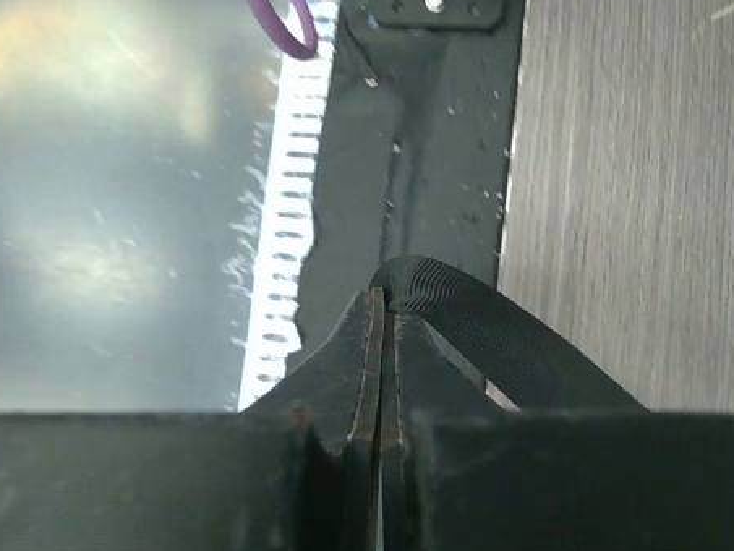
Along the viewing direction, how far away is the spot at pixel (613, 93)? ~30.4 centimetres
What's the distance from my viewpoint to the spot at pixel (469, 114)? ~32.1 centimetres
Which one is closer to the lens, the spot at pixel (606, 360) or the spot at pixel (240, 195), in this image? The spot at pixel (606, 360)
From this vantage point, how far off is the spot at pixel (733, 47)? ~29.0 centimetres
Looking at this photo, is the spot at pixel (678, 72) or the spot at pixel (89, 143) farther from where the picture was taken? The spot at pixel (89, 143)
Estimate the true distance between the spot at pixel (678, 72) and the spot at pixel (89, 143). ~33.0 centimetres
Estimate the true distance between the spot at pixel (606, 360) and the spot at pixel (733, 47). ~16.3 centimetres
